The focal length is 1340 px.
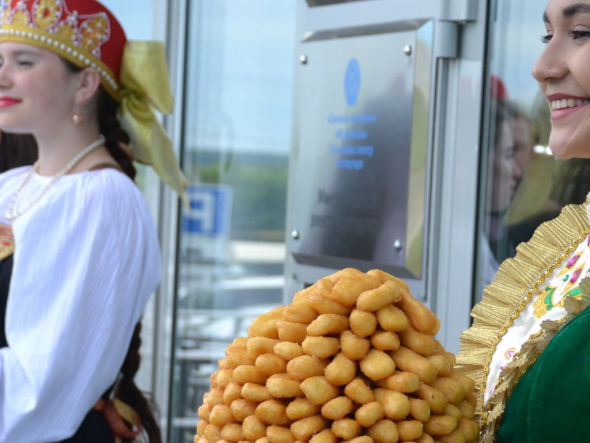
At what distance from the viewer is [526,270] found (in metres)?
1.65

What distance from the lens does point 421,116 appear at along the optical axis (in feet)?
10.6

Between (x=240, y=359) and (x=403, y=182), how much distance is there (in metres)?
2.00

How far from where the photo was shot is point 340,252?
11.7ft

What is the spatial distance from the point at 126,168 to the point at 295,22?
37.5 inches

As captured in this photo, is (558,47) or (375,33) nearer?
(558,47)

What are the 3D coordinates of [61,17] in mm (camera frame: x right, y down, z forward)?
(-536, -467, 3134)

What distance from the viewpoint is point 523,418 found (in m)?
1.44

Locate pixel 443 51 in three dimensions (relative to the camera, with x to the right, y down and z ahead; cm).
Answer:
(35, -40, 317)

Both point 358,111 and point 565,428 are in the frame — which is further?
point 358,111

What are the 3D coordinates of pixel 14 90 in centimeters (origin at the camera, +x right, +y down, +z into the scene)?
(-65, -30, 313)

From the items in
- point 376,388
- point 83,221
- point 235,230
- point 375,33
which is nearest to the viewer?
point 376,388

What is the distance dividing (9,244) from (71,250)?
0.23 m

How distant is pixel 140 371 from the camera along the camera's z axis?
15.4 feet

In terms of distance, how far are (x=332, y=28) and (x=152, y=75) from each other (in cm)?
63

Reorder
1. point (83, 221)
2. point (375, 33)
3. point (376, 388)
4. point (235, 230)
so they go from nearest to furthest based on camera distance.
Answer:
point (376, 388) → point (83, 221) → point (375, 33) → point (235, 230)

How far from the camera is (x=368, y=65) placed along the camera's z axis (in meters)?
3.45

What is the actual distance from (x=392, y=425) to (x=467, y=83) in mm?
1956

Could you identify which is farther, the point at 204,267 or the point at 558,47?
the point at 204,267

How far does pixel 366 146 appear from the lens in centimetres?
345

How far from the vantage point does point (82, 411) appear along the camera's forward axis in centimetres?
283

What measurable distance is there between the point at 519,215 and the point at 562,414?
157 cm

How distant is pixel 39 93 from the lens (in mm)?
3112
